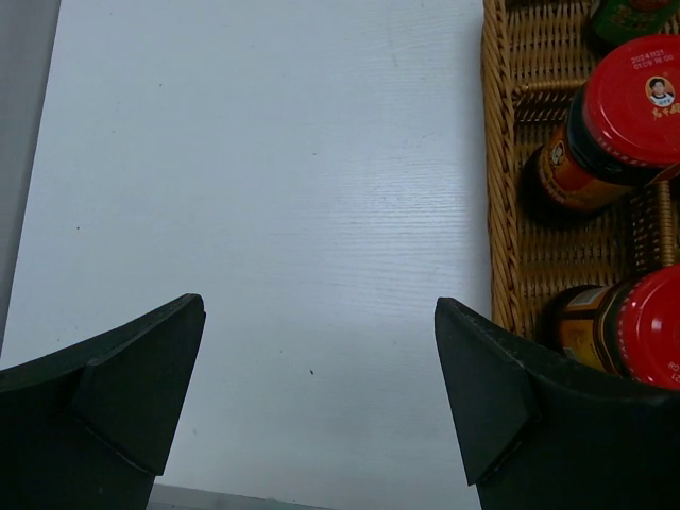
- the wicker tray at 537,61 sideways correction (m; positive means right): +0.17
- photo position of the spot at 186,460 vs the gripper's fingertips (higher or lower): lower
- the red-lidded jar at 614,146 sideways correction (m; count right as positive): +0.14
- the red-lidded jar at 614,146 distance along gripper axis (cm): 9
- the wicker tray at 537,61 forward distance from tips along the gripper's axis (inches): 10
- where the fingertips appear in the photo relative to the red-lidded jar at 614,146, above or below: below
